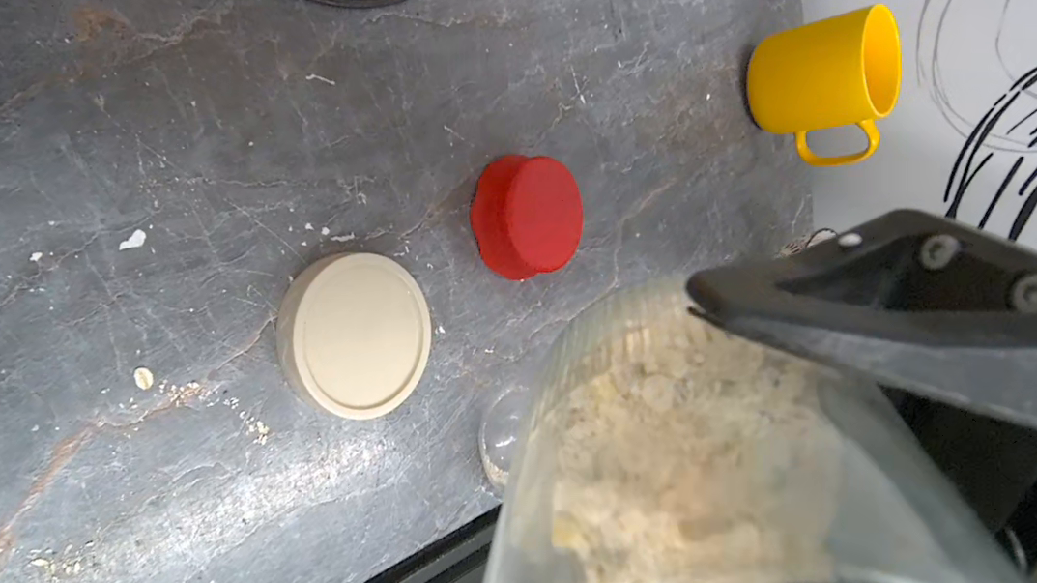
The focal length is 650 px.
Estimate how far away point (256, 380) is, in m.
0.31
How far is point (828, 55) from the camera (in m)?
0.51
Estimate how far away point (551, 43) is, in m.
0.42
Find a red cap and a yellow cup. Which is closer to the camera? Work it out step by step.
Red cap: at (524, 209), depth ~ 37.5 cm
Yellow cup: at (827, 69), depth ~ 51.2 cm
Comparison: 37.5 < 51.2
Answer: red cap
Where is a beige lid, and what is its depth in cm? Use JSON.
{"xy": [351, 318], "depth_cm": 32.0}
